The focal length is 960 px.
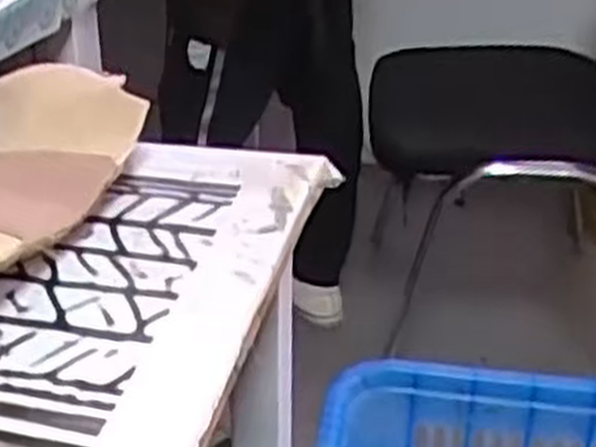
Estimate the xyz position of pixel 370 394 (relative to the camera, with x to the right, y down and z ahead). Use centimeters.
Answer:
(8.0, 19.1, 108.3)

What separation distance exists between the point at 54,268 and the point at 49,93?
0.178 meters

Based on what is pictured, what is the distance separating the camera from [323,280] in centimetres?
189.7

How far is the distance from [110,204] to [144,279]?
0.099 meters

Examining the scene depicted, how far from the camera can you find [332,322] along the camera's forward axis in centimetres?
198.3

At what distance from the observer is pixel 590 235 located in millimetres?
2333

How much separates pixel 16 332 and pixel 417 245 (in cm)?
156.4

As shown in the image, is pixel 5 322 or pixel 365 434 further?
pixel 365 434

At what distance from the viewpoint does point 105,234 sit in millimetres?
566

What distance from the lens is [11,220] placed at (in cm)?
51.8

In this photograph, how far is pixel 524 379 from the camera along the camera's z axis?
43.09 inches

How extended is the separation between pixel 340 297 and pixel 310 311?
73 mm

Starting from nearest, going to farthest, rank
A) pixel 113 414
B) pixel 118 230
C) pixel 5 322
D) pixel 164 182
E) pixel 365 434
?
pixel 113 414 < pixel 5 322 < pixel 118 230 < pixel 164 182 < pixel 365 434

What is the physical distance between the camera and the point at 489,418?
111.1 cm

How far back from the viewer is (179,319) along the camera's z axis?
0.487 m

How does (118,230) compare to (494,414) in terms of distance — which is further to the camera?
(494,414)

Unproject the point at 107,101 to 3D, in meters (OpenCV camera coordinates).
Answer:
(-0.133, -0.086, 0.660)

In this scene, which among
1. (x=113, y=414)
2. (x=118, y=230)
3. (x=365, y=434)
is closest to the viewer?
(x=113, y=414)

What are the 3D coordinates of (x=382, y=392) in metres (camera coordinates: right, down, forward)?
(0.094, 0.191, 1.092)

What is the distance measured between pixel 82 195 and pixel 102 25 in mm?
953

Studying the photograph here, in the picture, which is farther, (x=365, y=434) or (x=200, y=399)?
(x=365, y=434)

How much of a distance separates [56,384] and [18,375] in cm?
2.1

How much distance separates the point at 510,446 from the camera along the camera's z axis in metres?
1.121
